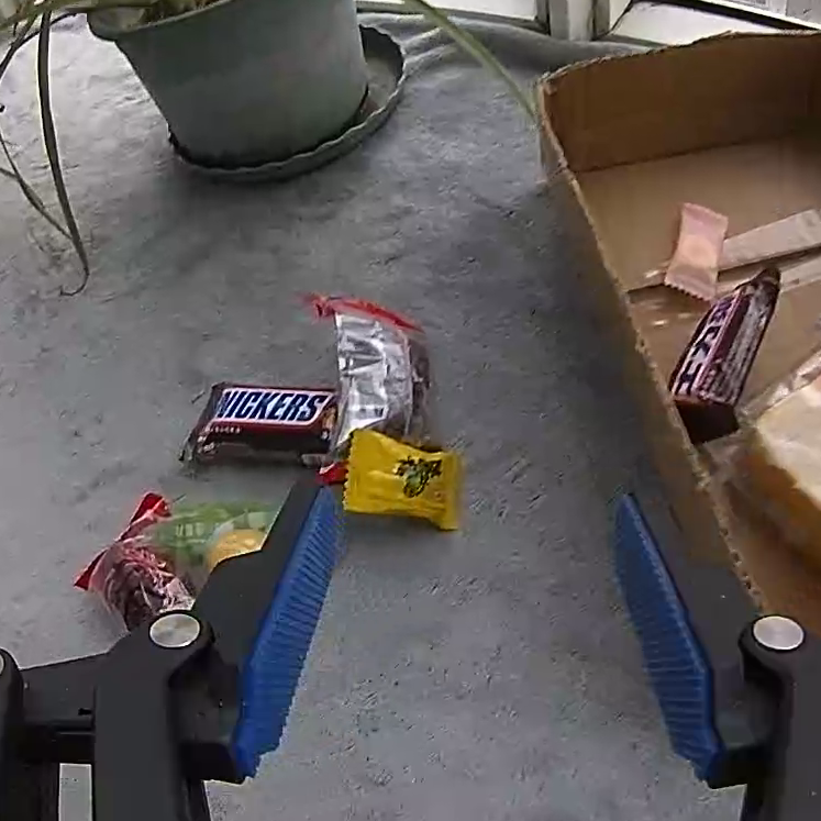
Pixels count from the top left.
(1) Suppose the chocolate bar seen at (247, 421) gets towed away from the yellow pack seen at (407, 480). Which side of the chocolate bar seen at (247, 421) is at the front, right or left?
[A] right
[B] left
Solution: [B] left
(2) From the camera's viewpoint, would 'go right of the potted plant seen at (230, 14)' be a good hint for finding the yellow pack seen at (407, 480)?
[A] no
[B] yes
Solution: [B] yes
